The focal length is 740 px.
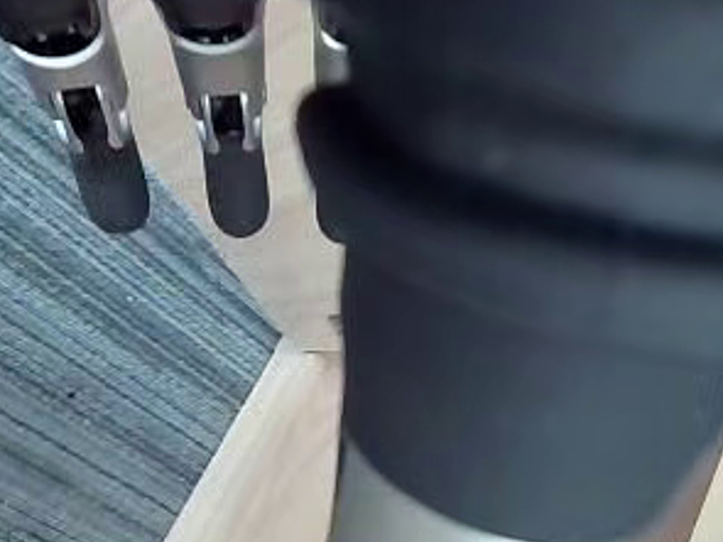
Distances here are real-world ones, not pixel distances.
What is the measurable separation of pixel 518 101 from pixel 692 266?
1.8cm

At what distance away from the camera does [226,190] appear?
17.6cm

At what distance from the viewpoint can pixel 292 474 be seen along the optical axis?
24.90 inches

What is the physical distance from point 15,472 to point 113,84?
521 mm

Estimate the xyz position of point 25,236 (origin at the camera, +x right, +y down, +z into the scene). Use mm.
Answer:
(-267, -27, 583)

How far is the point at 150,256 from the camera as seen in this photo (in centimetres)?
64.4

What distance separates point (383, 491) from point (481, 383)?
0.01m

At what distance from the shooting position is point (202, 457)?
0.66 meters

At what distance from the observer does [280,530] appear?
24.48 inches

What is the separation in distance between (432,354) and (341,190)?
0.01 m

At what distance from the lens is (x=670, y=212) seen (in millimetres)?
38

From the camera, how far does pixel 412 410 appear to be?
4.6 cm

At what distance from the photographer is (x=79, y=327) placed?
23.70 inches

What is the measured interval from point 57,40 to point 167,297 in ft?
1.80

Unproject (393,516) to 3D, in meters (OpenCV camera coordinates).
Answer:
(0.002, 0.017, 0.049)

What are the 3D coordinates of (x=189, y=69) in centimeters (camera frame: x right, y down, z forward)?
(-3.0, -3.5, 13.3)

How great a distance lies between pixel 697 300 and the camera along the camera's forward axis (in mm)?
39

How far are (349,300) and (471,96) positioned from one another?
0.054 ft
